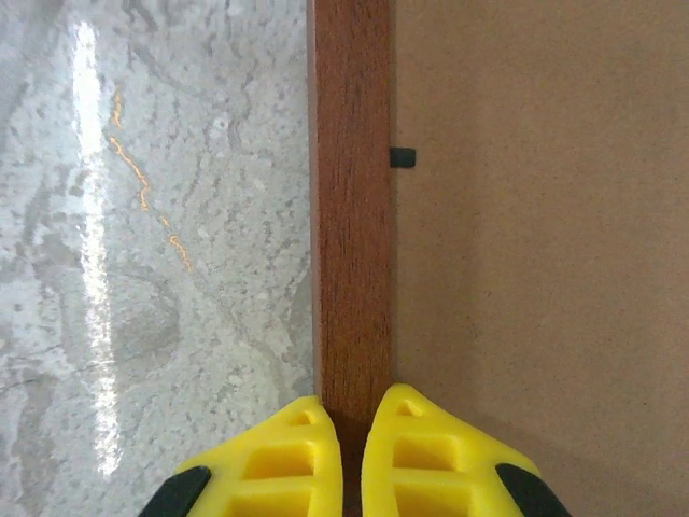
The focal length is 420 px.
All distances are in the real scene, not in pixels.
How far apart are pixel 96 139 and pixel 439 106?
8.4 cm

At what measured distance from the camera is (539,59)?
11.1 centimetres

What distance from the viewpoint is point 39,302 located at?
99mm

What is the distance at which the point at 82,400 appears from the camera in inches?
4.01

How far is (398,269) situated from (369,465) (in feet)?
0.177

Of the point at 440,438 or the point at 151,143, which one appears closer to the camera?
the point at 440,438

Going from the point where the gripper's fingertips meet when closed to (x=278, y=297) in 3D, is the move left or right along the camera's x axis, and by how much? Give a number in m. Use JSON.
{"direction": "left", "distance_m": 0.018}

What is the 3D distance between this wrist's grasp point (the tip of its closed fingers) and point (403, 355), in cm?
2.4

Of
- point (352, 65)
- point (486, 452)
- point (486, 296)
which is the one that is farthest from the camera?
point (486, 296)

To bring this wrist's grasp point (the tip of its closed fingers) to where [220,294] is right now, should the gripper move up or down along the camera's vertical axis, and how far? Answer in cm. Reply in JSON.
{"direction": "up", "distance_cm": 2.7}

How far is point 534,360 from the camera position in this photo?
116mm

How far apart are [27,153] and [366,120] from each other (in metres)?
0.078

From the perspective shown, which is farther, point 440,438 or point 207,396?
point 207,396

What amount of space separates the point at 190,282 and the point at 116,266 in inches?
0.69

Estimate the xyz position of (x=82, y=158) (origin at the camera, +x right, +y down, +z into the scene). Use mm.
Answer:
(-62, -23, 98)

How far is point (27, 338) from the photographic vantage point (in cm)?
9.9

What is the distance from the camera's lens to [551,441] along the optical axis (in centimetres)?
11.8

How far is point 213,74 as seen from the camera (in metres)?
0.100

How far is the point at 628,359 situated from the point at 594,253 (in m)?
0.033

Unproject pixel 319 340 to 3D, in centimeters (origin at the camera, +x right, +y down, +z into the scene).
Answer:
(-0.6, 1.8, 9.4)

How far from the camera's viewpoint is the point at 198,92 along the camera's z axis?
0.100 metres

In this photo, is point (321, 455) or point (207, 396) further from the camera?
point (207, 396)

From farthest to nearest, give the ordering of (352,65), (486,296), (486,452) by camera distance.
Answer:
1. (486,296)
2. (352,65)
3. (486,452)

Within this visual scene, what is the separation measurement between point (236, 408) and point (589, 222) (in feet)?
0.353

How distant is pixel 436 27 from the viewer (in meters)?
0.106

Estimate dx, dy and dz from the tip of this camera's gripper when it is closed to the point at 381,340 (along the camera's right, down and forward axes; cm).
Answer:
(0.7, -1.7, 0.3)

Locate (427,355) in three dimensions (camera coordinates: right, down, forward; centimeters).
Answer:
(2.2, 2.6, 11.1)
